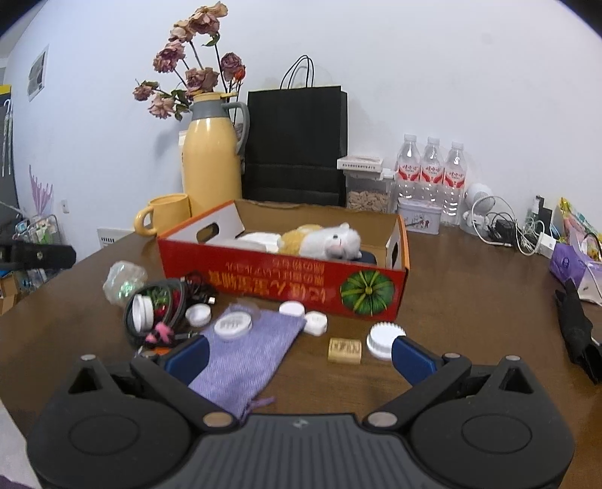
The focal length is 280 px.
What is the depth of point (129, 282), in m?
0.303
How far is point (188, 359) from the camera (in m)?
0.107
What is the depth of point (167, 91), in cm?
76.1
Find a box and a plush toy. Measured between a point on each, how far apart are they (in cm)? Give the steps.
Box: pixel (354, 289), depth ≈ 30.0 cm
Plush toy: pixel (310, 240), depth ≈ 37.4 cm
Difference across the image ≈ 7.6 cm
Depth difference = 37.4 - 30.0 = 7.4 cm
Straight-line distance = √(difference across the image² + depth difference²) = √(7.6² + 7.4²) = 10.6 cm
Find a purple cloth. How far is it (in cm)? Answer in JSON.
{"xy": [241, 367], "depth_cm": 23.9}
